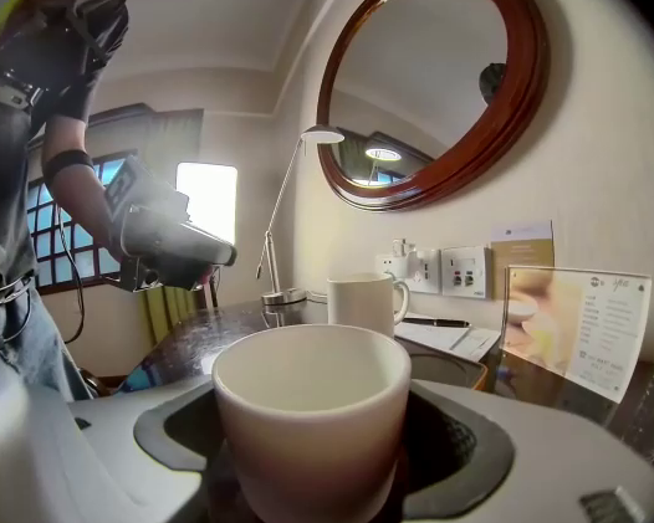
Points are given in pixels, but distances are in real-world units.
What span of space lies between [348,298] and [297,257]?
0.910 m

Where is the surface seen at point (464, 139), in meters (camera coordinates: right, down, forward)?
(0.237, -0.215, 0.262)

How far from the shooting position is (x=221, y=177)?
31.00 inches

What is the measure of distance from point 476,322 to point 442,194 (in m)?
0.241

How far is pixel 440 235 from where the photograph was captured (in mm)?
346

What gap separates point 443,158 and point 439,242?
16.1cm

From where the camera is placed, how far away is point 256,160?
128.1cm

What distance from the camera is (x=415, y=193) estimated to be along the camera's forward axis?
364 millimetres

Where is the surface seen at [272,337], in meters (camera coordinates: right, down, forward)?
(-0.033, 0.046, 0.105)

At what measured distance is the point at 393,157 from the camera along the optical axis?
1.392ft

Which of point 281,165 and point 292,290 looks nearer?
point 292,290

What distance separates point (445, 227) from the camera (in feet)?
1.102

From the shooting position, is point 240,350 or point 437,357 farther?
point 437,357

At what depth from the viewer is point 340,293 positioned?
0.211 m

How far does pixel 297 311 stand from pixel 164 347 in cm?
35.3

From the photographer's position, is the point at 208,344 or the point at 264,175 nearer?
the point at 208,344

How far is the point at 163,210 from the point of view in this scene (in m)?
0.179

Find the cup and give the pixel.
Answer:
[315, 429]
